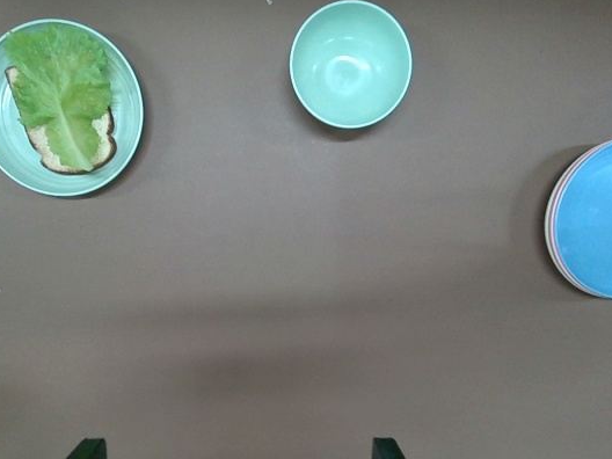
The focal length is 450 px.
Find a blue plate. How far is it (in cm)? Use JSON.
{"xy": [594, 216], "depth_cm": 55.8}
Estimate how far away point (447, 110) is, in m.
0.547
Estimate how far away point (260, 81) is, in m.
0.541
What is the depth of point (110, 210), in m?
0.563
